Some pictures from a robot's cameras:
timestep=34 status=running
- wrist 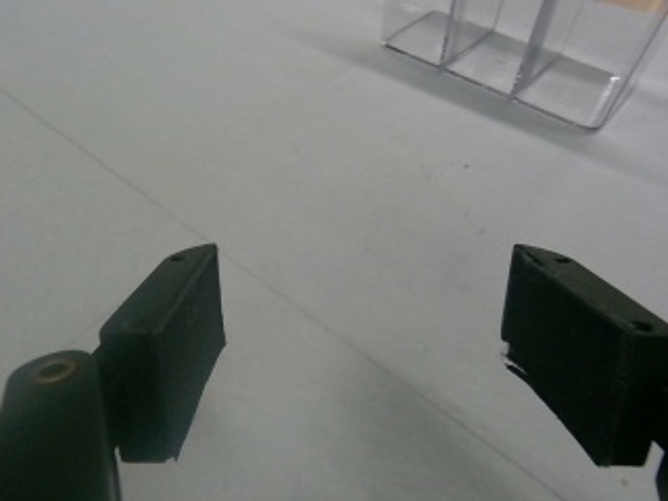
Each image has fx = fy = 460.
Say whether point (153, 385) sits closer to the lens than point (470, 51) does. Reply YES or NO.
YES.
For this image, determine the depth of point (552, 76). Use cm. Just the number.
23.9
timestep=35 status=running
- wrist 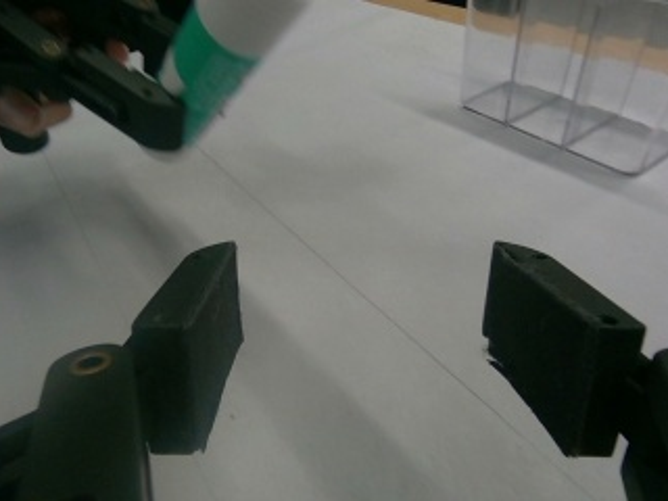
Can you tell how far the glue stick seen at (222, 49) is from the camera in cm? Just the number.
13.0
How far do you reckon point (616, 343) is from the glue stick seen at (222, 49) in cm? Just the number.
12.1
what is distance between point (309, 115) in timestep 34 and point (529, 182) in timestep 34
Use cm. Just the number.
10.5
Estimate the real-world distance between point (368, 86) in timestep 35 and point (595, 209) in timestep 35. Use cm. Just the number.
20.3
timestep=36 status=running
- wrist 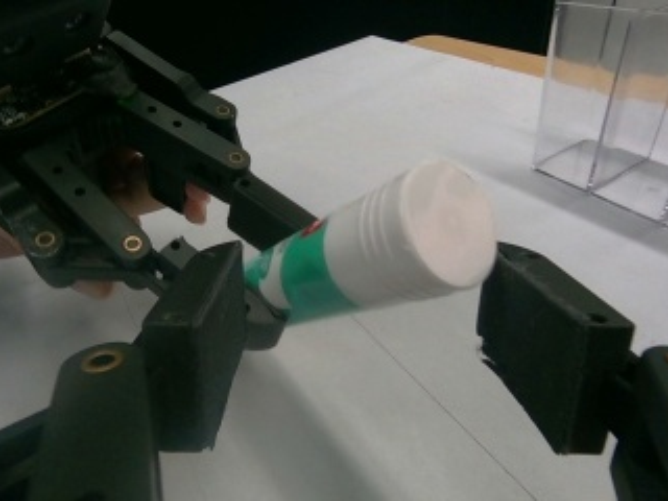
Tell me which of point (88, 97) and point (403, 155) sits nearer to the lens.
point (88, 97)
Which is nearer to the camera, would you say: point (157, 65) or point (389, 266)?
point (389, 266)
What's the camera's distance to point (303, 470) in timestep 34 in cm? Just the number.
12.4
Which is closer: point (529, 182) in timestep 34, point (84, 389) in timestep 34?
point (84, 389) in timestep 34
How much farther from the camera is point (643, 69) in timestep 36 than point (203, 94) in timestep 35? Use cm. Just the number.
6.6
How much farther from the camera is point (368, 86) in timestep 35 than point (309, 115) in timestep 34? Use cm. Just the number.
14.2
